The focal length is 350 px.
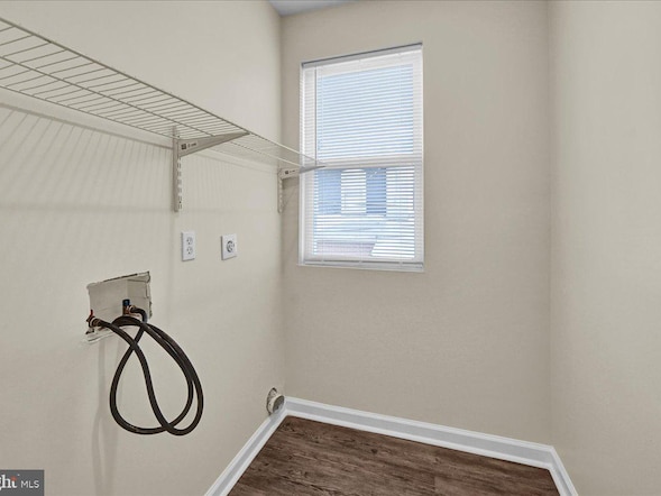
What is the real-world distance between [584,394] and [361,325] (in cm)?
106

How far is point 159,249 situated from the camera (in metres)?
1.22

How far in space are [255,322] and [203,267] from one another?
0.55 metres

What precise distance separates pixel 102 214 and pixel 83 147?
7.5 inches

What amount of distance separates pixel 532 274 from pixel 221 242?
153 centimetres

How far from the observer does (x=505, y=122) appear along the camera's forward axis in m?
1.79

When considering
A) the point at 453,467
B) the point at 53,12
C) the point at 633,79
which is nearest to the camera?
the point at 53,12

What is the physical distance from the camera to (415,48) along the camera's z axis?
1.93 m

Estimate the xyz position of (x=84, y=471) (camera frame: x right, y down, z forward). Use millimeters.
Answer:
(-692, 629, 965)

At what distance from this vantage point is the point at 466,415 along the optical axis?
192 cm

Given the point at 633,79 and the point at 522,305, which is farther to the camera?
the point at 522,305

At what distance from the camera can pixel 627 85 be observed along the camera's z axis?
3.52 feet

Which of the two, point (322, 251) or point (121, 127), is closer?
point (121, 127)

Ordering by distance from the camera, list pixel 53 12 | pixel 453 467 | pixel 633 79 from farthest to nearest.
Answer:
1. pixel 453 467
2. pixel 633 79
3. pixel 53 12

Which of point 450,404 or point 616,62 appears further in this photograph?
point 450,404

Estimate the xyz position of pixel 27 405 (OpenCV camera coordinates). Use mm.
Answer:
(-733, 381, 826)

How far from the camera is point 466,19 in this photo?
183cm

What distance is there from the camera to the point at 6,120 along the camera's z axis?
0.77 metres

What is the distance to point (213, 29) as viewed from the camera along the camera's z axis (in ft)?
4.90

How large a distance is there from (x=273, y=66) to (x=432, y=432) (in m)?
2.29

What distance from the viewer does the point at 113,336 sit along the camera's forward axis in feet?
3.46

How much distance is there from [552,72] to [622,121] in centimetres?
74

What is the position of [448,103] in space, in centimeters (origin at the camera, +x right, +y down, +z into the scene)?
(62, -77, 186)
